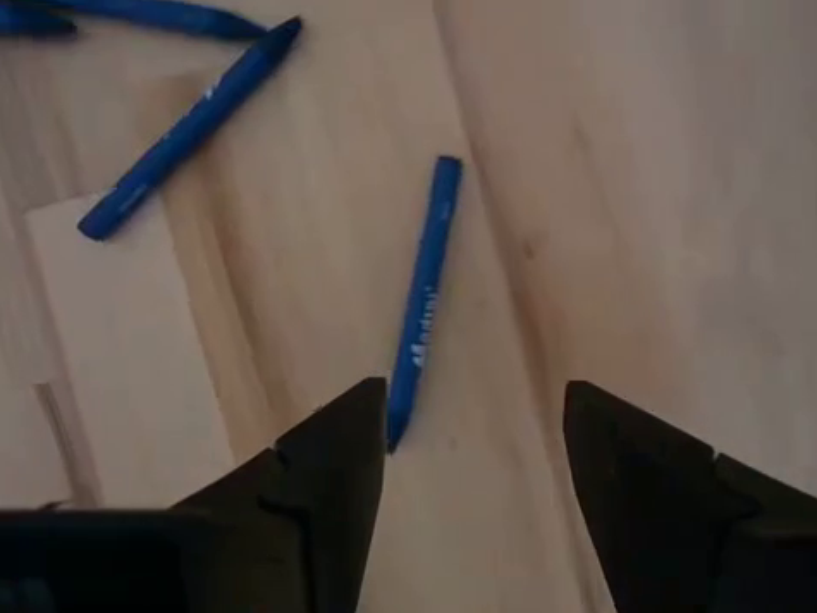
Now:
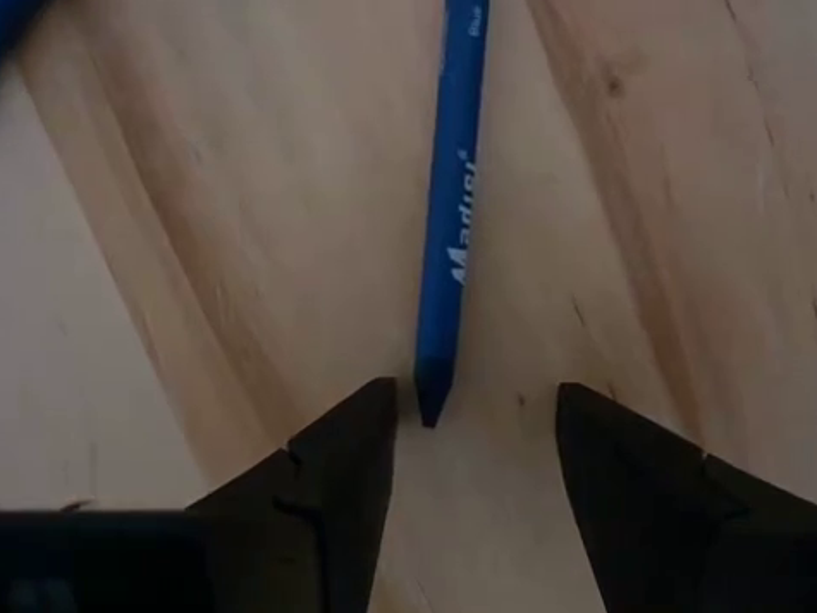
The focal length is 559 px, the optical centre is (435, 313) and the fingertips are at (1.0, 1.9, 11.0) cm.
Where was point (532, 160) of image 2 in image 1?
[473, 295]
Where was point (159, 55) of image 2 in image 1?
[248, 199]
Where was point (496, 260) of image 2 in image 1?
[444, 356]
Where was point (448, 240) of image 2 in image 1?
[412, 339]
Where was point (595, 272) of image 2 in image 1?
[507, 368]
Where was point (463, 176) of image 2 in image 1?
[427, 301]
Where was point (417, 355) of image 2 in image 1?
[388, 405]
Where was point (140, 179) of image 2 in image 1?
[225, 274]
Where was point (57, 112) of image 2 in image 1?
[179, 225]
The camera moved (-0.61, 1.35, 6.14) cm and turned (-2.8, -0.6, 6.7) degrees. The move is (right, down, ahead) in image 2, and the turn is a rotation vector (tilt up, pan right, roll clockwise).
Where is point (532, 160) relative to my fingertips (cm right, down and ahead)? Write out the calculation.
Match in image 1: (473, 295)
Lens distortion: small
With the camera's turn undone = (473, 295) rotated by (2.8, 0.6, -6.7) degrees = (475, 263)
Shift in y = 263 - 160 = 103 px
Pixels from centre = 263 - 313 = -50 px
Depth = (focal length * move down - pixels from centre * move ahead) / shift = (559 * 1.35 - (-50) * 6.14) / 103 = (754.65 - (-307)) / 103 = 1061.65 / 103 = 10.3 cm
Right of the camera = (x - centre x) * depth / focal length = (532 - 435) * 10.3 / 559 = 1.8 cm
Down from the camera = (y - centre y) * depth / focal length = (160 - 313) * 10.3 / 559 = -2.8 cm
Offset = (right, down, depth) - fingertips = (1.8, -2.8, 10.3) - (1.0, 1.9, 11.0) = (0.8, -4.7, -0.7) cm
Between the fingers? no
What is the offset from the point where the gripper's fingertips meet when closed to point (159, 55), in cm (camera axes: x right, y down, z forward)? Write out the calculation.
Match in image 1: (248, 199)
Lens distortion: small
With the camera's turn undone = (248, 199) rotated by (2.8, 0.6, -6.7) degrees = (239, 193)
Shift in y = 193 - 55 = 138 px
Pixels from centre = 193 - 313 = -120 px
Depth = (focal length * move down - pixels from centre * move ahead) / shift = (559 * 1.35 - (-120) * 6.14) / 138 = (754.65 - (-736.8)) / 138 = 1491.45 / 138 = 10.8 cm
Right of the camera = (x - centre x) * depth / focal length = (159 - 435) * 10.8 / 559 = -5.3 cm
Down from the camera = (y - centre y) * depth / focal length = (55 - 313) * 10.8 / 559 = -5.0 cm
Offset = (right, down, depth) - fingertips = (-5.3, -5.0, 10.8) - (1.0, 1.9, 11.0) = (-6.3, -6.9, -0.2) cm
Between the fingers? no
